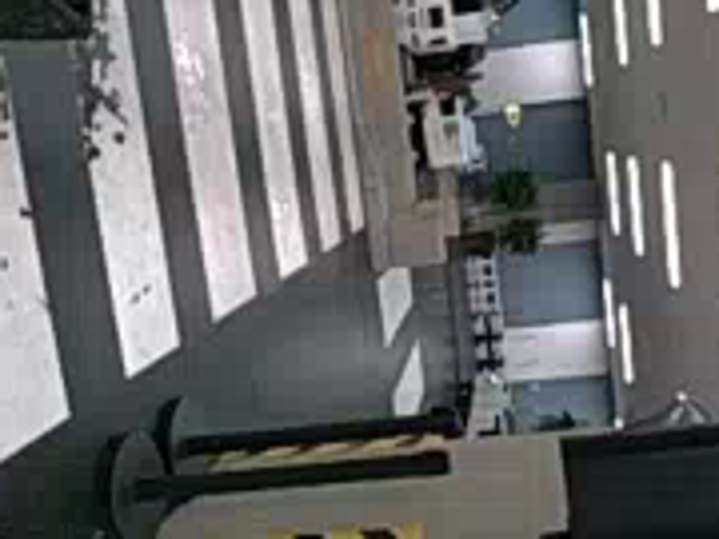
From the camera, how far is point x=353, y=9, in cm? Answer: I'd say 717.5 cm.
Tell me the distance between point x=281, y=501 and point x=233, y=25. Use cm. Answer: Roughly 219.5 cm.
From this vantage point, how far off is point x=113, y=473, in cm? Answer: About 230.7 cm from the camera.
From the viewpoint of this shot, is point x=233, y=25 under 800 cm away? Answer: Yes.
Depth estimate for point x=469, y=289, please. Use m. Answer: Maybe 16.283 m.
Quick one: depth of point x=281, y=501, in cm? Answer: Maybe 261.2 cm.
